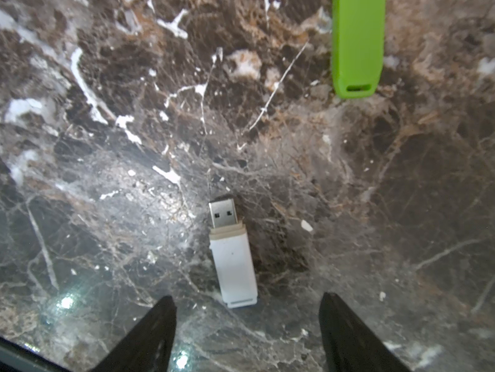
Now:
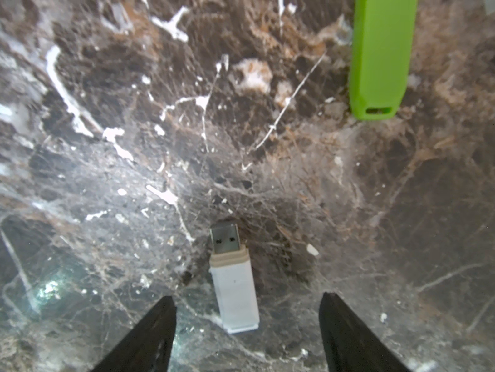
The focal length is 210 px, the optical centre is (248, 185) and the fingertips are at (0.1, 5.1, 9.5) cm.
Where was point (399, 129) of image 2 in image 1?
[382, 107]
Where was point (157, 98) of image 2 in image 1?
[161, 88]
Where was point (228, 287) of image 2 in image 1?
[226, 260]
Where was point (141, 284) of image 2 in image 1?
[148, 260]
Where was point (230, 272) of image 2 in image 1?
[228, 244]
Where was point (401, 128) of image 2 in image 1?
[384, 106]
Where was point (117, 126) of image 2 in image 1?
[128, 114]
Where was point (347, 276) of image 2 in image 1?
[342, 253]
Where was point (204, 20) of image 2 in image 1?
[201, 19]
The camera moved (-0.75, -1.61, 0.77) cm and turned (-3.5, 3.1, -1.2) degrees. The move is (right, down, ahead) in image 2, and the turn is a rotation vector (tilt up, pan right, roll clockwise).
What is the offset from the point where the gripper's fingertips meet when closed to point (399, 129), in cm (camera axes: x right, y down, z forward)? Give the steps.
In image 1: (382, 107)
Lens distortion: small
Corrected for the turn = (382, 107) rotated by (3.5, -3.1, 1.2) degrees = (371, 98)
Disparity in y = 98 - 129 = -31 px
Pixels from centre = 98 - 185 = -87 px
Depth = (focal length · move down - pixels from centre · move ahead) / disparity = (210 · (-1.61) - (-87) · 0.77) / (-31) = (-338.1 - (-66.99)) / (-31) = -271.11 / (-31) = 8.7 cm
Right of the camera = (x - centre x) · depth / focal length = (399 - 248) · 8.7 / 210 = 6.3 cm
Down from the camera = (y - centre y) · depth / focal length = (129 - 185) · 8.7 / 210 = -2.3 cm
From the fingertips = (right, down, depth) - fingertips = (6.3, -2.3, 8.7) - (0.1, 5.1, 9.5) = (6.2, -7.4, -0.8) cm
Between the fingers? no
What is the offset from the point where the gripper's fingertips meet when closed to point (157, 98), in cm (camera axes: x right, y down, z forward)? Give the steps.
In image 1: (161, 88)
Lens distortion: small
Corrected for the turn = (161, 88) rotated by (3.5, -3.1, 1.2) degrees = (147, 67)
Disparity in y = 67 - 98 = -31 px
Pixels from centre = 67 - 185 = -118 px
Depth = (focal length · move down - pixels from centre · move ahead) / disparity = (210 · (-1.61) - (-118) · 0.77) / (-31) = (-338.1 - (-90.86)) / (-31) = -247.24 / (-31) = 8.0 cm
Right of the camera ≈ -3.5 cm
Down from the camera ≈ -3.1 cm
From the fingertips = (right, down, depth) - fingertips = (-3.5, -3.1, 8.0) - (0.1, 5.1, 9.5) = (-3.6, -8.2, -1.5) cm
Between the fingers? no
